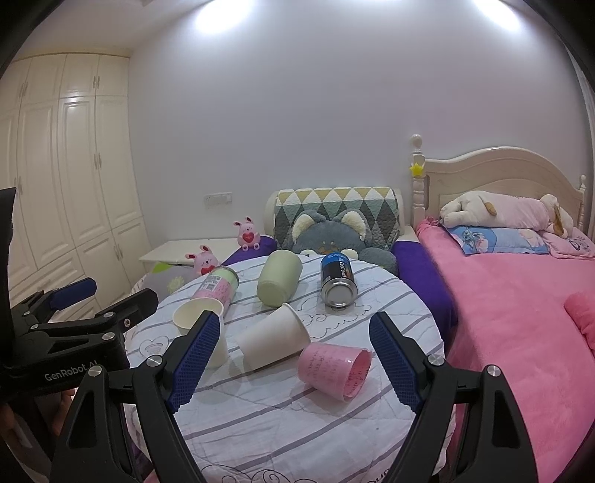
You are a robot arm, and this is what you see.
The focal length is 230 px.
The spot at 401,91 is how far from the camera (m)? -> 0.899
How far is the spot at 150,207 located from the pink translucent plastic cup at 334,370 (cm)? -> 204.7
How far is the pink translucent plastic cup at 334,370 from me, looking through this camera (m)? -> 0.213
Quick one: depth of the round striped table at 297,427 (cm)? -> 19.4
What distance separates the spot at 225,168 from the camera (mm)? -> 1386
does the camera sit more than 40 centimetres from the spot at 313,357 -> No.
